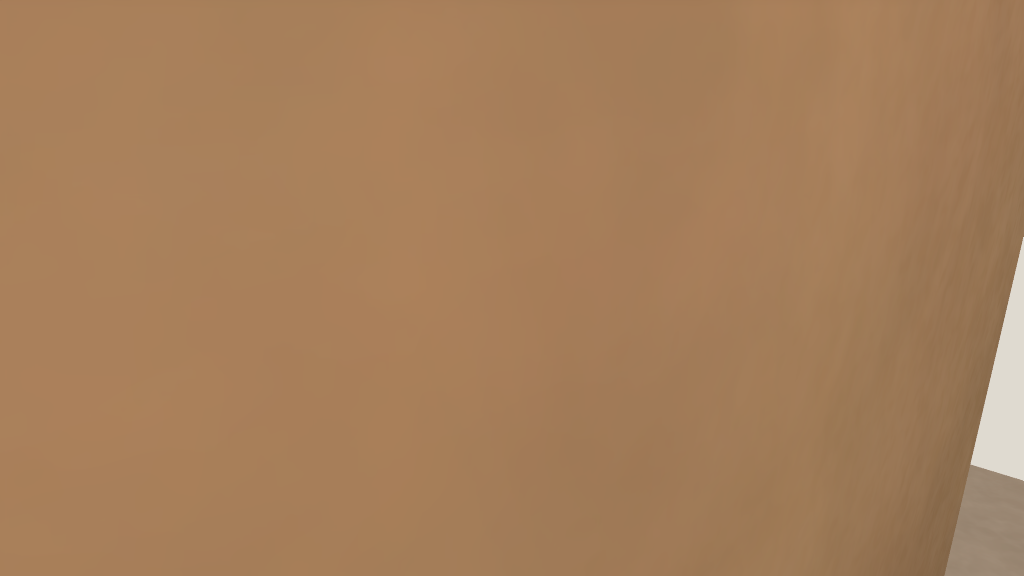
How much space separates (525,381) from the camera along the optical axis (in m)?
0.345

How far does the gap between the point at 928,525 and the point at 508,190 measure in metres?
1.240

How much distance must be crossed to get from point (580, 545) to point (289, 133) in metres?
0.258

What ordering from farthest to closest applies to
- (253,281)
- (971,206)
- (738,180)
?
(971,206)
(738,180)
(253,281)

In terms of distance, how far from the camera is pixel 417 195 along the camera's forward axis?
27.3cm

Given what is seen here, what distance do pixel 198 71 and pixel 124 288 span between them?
5.1cm

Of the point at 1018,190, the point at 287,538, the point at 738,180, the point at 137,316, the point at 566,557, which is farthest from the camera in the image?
the point at 1018,190

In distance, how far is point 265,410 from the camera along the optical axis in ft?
0.798

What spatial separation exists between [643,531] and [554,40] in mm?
270

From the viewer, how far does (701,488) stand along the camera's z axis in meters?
0.526

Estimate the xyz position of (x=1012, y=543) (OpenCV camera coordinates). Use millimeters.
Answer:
(1165, 595, 2116)

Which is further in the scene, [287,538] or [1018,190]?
[1018,190]

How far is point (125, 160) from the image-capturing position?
7.69 inches

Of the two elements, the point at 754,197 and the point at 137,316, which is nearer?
the point at 137,316

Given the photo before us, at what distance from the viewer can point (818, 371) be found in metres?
0.670

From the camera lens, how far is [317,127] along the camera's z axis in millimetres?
236

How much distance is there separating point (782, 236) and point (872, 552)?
2.026 ft

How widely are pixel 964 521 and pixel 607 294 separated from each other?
217.7 centimetres

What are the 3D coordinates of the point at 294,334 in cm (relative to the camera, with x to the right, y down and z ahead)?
(-5.9, 1.3, 24.6)

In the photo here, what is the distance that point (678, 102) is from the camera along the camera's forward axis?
39.6 centimetres

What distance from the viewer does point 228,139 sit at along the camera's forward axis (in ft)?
0.705

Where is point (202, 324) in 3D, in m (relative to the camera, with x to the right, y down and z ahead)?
(-0.075, 0.009, 0.221)

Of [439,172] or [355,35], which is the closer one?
[355,35]
